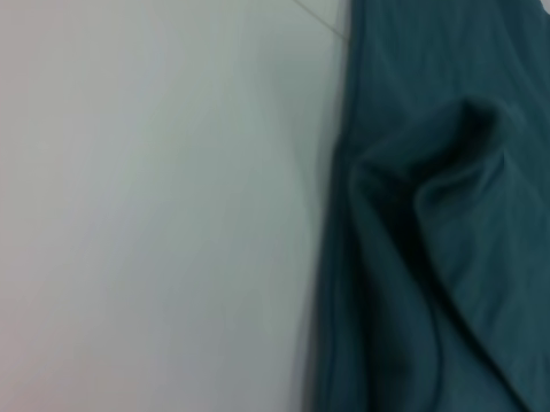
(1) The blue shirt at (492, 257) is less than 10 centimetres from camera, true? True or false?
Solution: False.
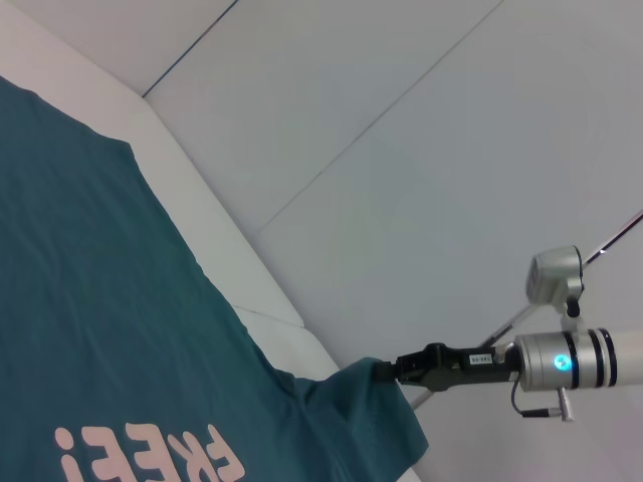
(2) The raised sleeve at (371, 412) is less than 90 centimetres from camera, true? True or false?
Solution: True.
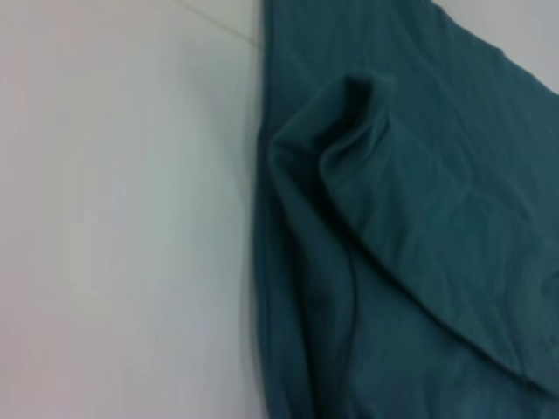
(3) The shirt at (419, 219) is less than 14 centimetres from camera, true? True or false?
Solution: False.
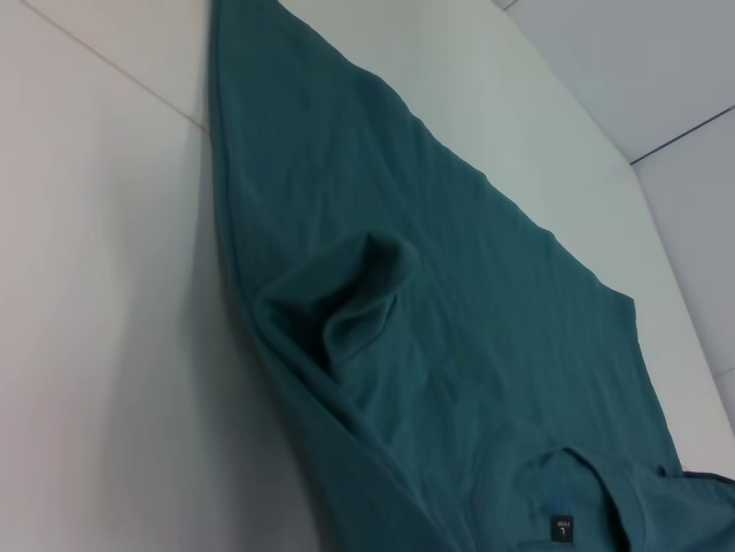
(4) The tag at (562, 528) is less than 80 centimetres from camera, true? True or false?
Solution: True.
